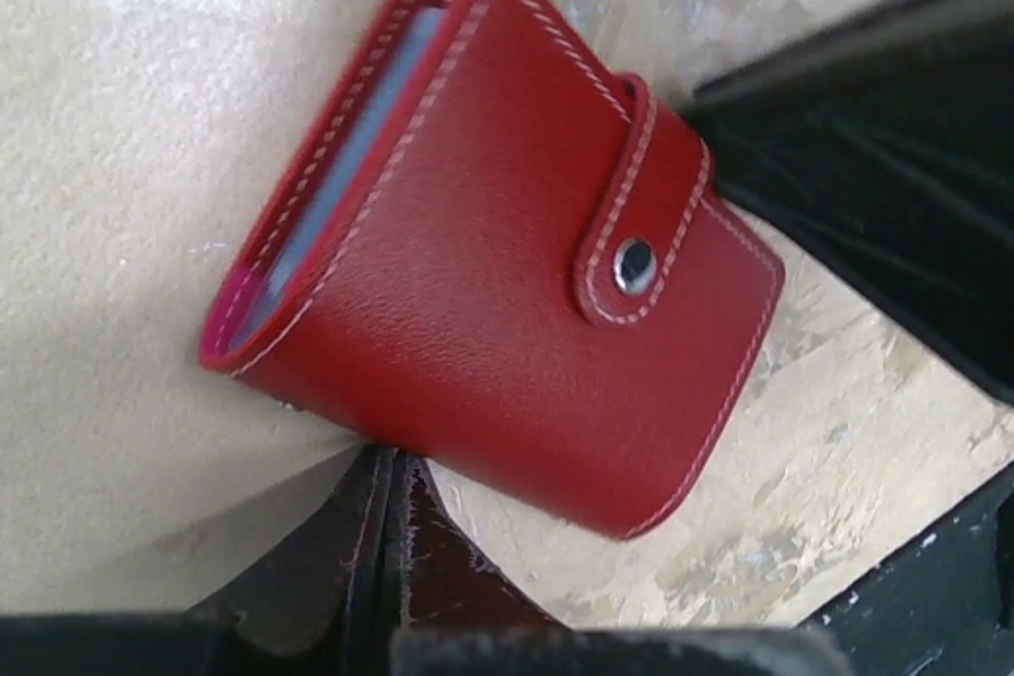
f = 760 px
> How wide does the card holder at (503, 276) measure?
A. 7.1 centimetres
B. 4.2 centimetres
A
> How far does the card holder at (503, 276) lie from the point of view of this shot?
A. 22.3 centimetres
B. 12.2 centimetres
B
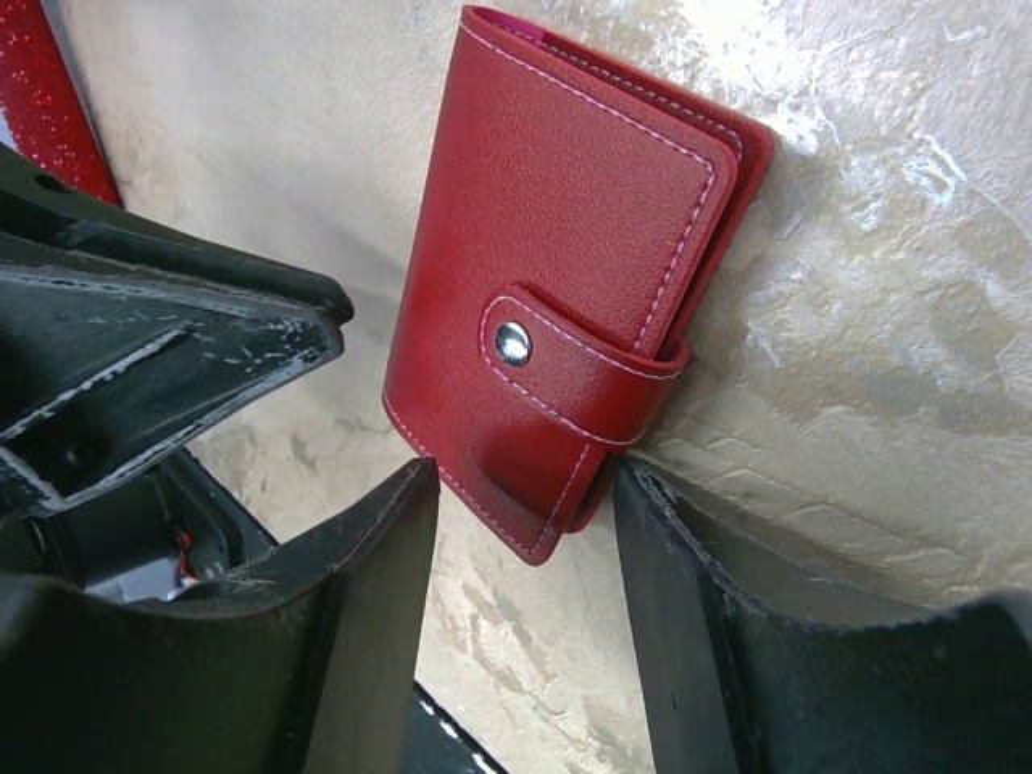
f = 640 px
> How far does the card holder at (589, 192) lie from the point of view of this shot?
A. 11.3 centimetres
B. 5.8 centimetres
A
